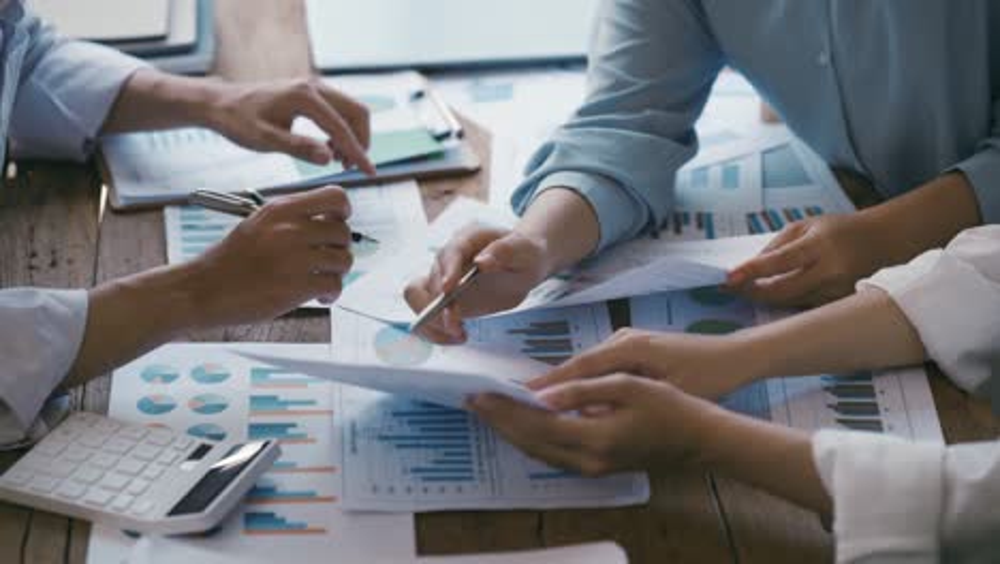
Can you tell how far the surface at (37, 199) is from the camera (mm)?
The camera is 1477 millimeters from the surface at (37, 199).
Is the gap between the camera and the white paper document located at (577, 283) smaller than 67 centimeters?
no
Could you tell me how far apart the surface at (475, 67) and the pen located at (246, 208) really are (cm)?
About 35.4 centimeters.
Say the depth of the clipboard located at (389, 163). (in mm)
Approximately 1527 millimeters.
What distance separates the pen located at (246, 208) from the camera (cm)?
The camera is 137.6 centimeters from the pen located at (246, 208).
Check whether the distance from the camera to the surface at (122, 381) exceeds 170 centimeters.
no
